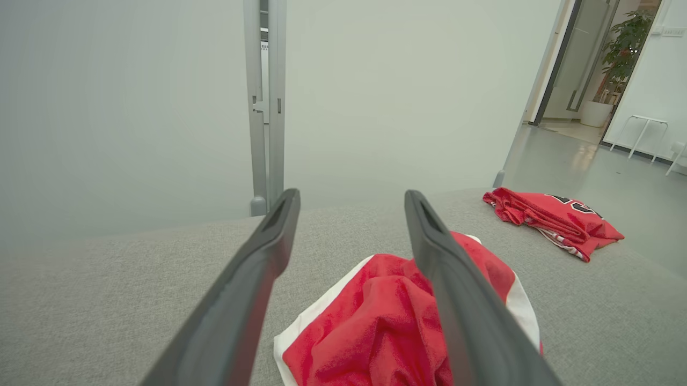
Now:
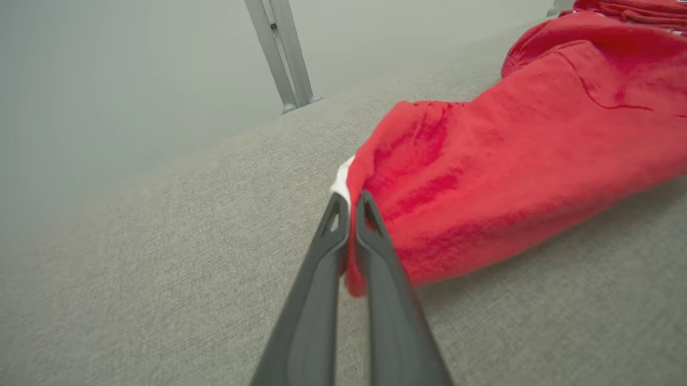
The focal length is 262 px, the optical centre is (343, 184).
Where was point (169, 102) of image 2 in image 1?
[151, 168]
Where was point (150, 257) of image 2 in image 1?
[64, 341]
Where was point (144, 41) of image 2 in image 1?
[150, 117]
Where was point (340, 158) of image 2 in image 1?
hidden
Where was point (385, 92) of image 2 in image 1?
[325, 228]
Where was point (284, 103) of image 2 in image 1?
[255, 194]
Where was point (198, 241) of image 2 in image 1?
[110, 339]
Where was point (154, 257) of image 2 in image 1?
[67, 343]
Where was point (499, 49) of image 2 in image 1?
hidden
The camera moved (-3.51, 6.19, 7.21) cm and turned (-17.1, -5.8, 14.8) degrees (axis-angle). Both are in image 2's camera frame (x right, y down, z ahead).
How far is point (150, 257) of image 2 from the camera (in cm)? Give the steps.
Match in image 1: (64, 341)
Lens distortion: too large to triangulate
Depth by eye ≈ 18.8 cm
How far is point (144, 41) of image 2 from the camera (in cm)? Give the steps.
Match in image 1: (150, 117)
Lens distortion: too large to triangulate
Depth by eye ≈ 45.6 cm
